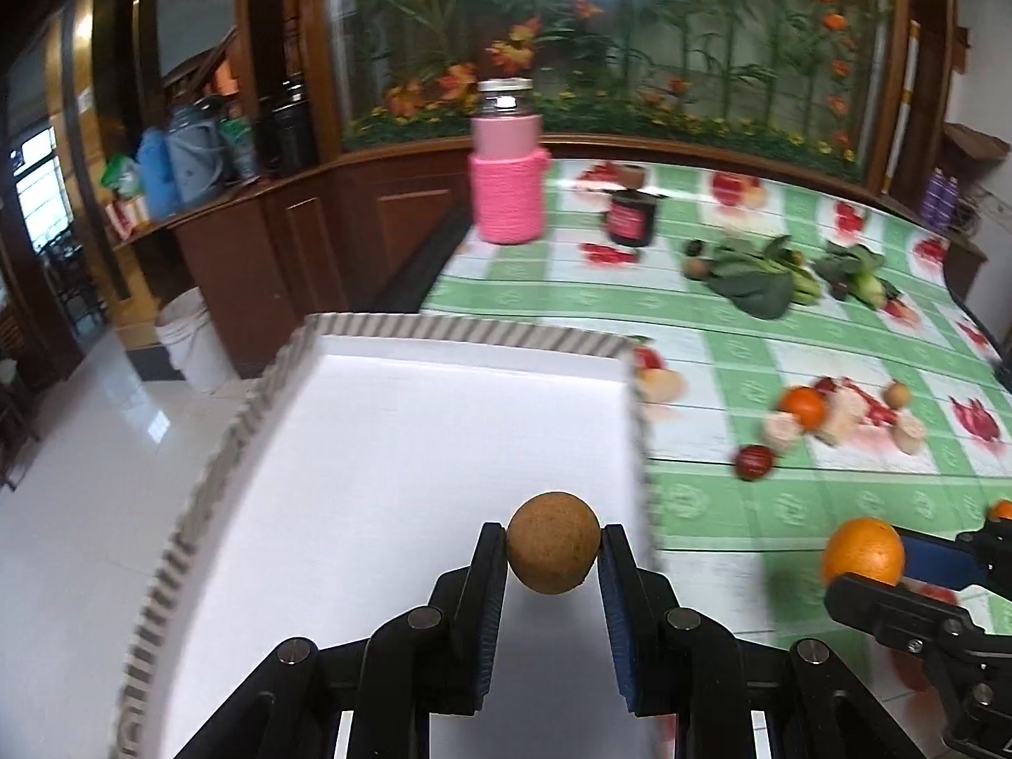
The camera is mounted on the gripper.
the brown round fruit located at x=553, y=533 camera range: 0.11 meters
the orange located at x=862, y=546 distance from lens: 0.12 meters
